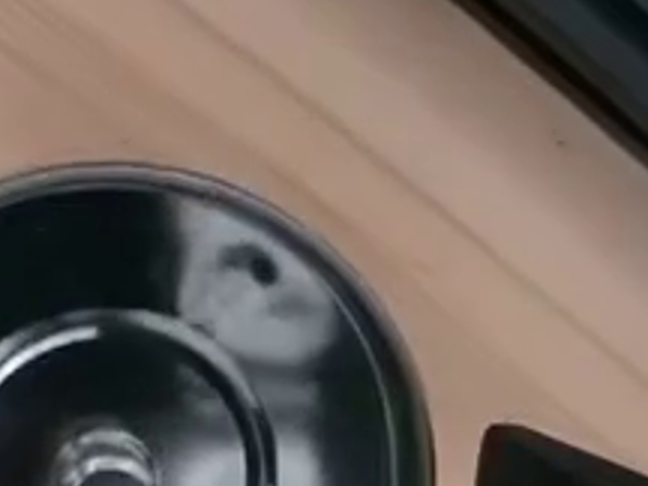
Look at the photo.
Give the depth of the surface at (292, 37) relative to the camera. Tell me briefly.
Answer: Somewhere near 20.0 cm.
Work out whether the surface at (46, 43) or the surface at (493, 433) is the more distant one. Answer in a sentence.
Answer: The surface at (46, 43), it's more distant.
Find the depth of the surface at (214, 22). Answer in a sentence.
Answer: I'd estimate 19.5 cm.
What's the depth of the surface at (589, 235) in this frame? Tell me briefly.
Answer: Looks like 22.2 cm.
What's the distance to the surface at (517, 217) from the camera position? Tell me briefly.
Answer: Depth: 21.7 cm.
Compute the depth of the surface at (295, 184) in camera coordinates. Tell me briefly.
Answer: Roughly 20.3 cm from the viewpoint.
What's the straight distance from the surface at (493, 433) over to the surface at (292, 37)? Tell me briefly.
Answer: 11.0 cm
